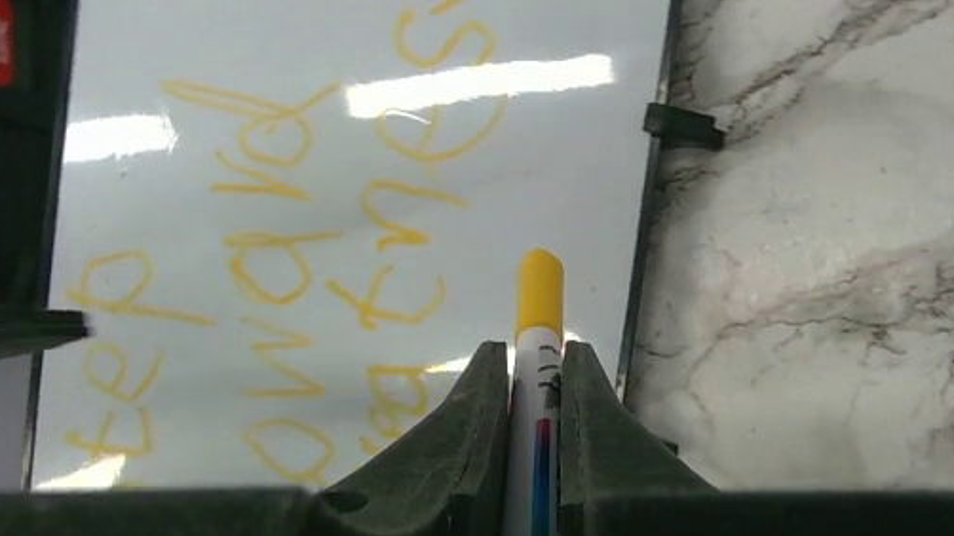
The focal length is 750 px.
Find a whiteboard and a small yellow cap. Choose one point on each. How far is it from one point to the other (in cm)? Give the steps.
Whiteboard: at (371, 35), depth ≈ 35.2 cm
Small yellow cap: at (540, 272), depth ≈ 18.9 cm
Offset across the image ≈ 14.0 cm
Depth offset = 35.2 − 18.9 = 16.3 cm
Distance = √(offset across the image² + depth offset²) = √(14.0² + 16.3²) = 21.5 cm
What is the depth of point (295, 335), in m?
0.361
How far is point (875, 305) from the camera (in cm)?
30.8
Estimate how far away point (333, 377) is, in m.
0.360
